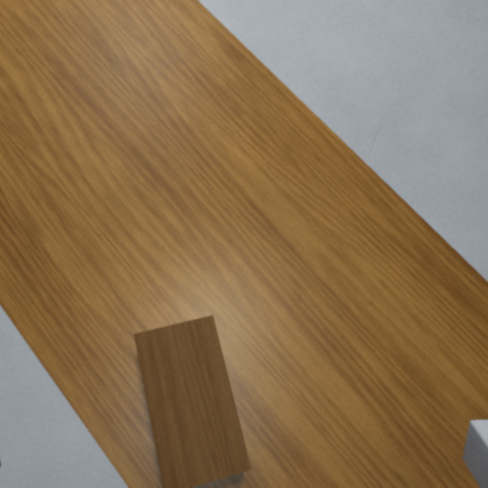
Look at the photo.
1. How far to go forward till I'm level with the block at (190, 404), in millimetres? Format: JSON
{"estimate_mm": 86}
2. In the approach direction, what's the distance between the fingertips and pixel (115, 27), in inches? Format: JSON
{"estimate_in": 10}
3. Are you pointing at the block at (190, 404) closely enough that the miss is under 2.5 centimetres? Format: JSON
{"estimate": false}
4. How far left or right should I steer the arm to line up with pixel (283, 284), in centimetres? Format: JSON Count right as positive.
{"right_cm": 3}
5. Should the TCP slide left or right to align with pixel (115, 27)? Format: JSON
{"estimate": "left"}
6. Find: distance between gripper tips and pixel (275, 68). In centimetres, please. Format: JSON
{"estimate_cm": 26}
